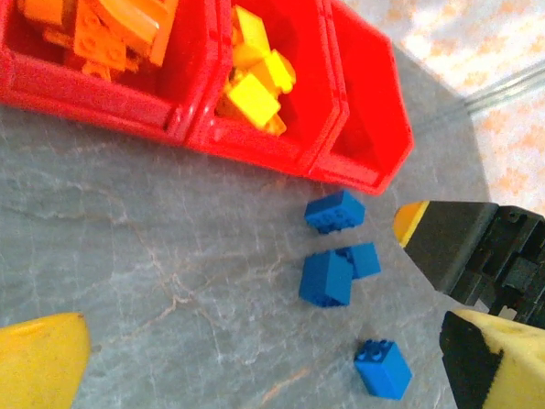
Input: Along the gripper's pointing direction, would the blue bricks located at column 335, row 273 lie beyond a 20 inches advance? Return a boolean.
Output: False
Input: Camera view: the blue bricks located at column 335, row 273 left or right of the gripper?
Output: Right
